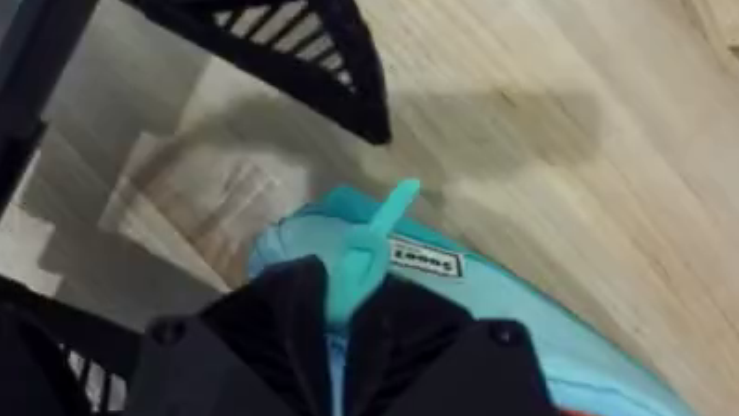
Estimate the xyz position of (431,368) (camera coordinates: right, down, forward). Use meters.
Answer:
(0.014, 0.036, 0.150)

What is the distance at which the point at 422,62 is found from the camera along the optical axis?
0.970ft

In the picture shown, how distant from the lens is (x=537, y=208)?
305mm

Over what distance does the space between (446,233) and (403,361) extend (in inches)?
5.71

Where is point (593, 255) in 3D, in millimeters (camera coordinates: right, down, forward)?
(99, 21, 308)

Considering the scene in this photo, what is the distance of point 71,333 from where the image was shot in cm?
18.9

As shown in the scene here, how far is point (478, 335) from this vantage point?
0.159 meters

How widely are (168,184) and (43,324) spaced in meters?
0.113

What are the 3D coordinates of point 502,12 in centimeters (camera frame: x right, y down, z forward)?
(5.6, -8.4, 29.7)

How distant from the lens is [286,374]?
0.149 m

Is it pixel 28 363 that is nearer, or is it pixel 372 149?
pixel 28 363

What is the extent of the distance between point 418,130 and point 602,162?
0.082 meters

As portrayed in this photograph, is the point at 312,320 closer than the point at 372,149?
Yes

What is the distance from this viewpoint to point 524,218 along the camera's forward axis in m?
0.304

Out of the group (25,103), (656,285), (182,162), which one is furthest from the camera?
(656,285)

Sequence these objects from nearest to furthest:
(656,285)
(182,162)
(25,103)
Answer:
(25,103)
(182,162)
(656,285)

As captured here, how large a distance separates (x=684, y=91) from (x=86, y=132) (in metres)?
0.259

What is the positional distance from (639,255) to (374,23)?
0.512 ft

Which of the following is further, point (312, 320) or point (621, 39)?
point (621, 39)

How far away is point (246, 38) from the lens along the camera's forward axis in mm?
203

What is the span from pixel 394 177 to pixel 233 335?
0.501ft

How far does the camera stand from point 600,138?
305 millimetres

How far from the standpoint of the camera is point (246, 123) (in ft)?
0.954
